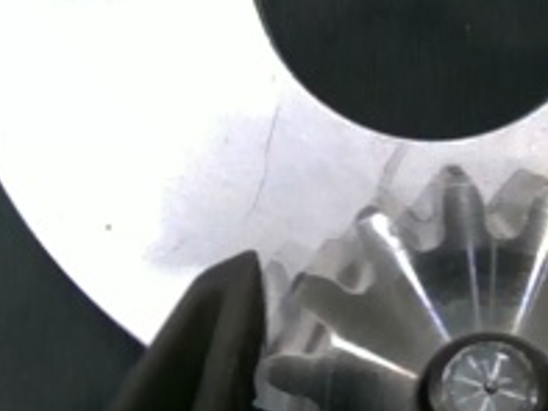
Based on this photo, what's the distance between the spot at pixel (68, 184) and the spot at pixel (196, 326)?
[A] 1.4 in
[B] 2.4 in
A
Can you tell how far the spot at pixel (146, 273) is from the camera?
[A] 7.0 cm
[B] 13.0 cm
B
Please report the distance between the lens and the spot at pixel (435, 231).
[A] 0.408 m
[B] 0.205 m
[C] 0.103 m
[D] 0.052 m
C
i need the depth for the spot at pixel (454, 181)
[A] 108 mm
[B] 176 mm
A
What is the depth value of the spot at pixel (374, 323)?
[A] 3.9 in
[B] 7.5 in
A
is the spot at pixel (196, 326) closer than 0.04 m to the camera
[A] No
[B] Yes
A
